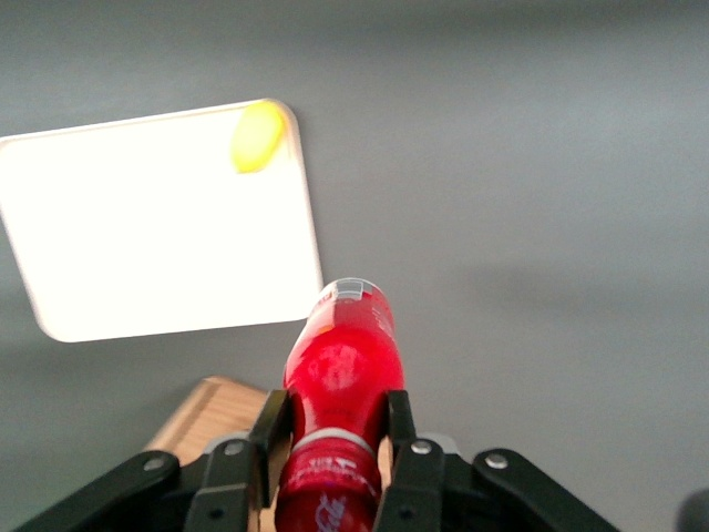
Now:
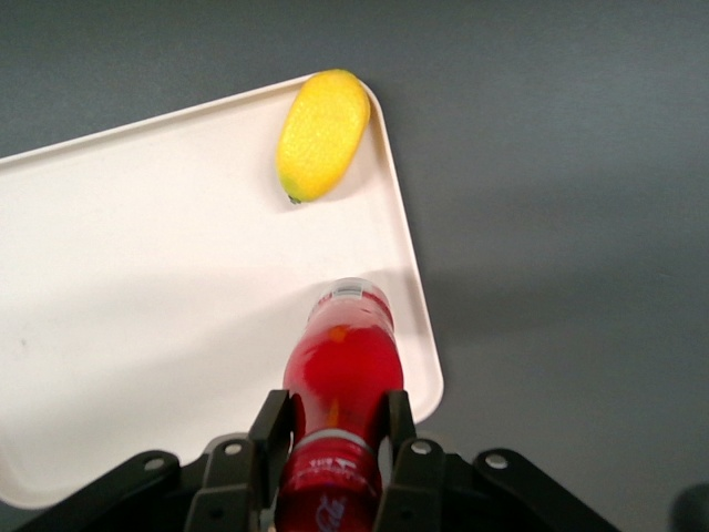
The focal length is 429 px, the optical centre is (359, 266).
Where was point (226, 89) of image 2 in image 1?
[202, 104]
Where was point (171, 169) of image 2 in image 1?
[165, 147]
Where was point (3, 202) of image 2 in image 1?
[65, 155]
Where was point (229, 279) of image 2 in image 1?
[194, 219]
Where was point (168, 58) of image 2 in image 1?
[170, 82]
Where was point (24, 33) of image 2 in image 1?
[90, 59]
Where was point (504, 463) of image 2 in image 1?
on the gripper
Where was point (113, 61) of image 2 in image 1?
[138, 80]
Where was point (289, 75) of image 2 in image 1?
[240, 100]
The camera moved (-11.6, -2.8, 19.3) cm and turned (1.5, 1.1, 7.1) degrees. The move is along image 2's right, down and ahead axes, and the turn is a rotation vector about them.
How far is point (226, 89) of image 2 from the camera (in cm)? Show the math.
Match in image 1: (202, 104)
Lens distortion: small
Without the rotation = (202, 104) rotated by (-1.5, -1.1, -7.1) degrees = (176, 137)
Shift in x = 176 − 226 = -50 px
Pixels from centre = 176 − 359 = -183 px
Depth = (focal length × move right − pixels from centre × move ahead) / shift = (429 × (-11.6) − (-183) × 19.3) / (-50) = (-4976.4 − (-3531.9)) / (-50) = -1444.5 / (-50) = 28.9 cm
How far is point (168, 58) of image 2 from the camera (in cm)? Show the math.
Match in image 1: (170, 82)
Lens distortion: small
Without the rotation = (170, 82) rotated by (-1.5, -1.1, -7.1) degrees = (141, 119)
Shift in y = 119 − 58 = 61 px
Pixels from centre = 119 − 266 = -147 px
Depth = (focal length × move down − pixels from centre × move ahead) / shift = (429 × (-2.8) − (-147) × 19.3) / 61 = (-1201.2 − (-2837.1)) / 61 = 1635.9 / 61 = 26.8 cm
